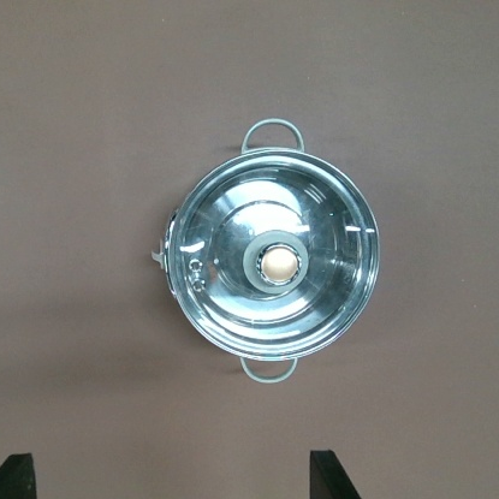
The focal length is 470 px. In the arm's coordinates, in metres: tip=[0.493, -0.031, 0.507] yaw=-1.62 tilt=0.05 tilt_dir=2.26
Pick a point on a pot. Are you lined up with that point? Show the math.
Pot: at (268, 255)
Going straight down, the gripper lands at: (204, 286)
Offset right in the picture ≈ 0.069 m
Offset up in the picture ≈ 0.046 m
Picture right, in the arm's axes = (cos(yaw), sin(yaw)) = (cos(-1.62), sin(-1.62)) = (-0.049, -0.999)
Picture up, in the arm's axes = (-sin(yaw), cos(yaw)) = (0.999, -0.049)
Move = offset right * picture right + offset up * picture up = 0.069 * (-0.049, -0.999) + 0.046 * (0.999, -0.049) = (0.043, -0.071) m
Goal = tip + move = (0.493, -0.031) + (0.043, -0.071) = (0.536, -0.102) m
Distance to move = sqrt(0.043^2 + (-0.071)^2) = 0.083 m
Lined up (within 0.02 m)? 0.083 >= 0.02, so no
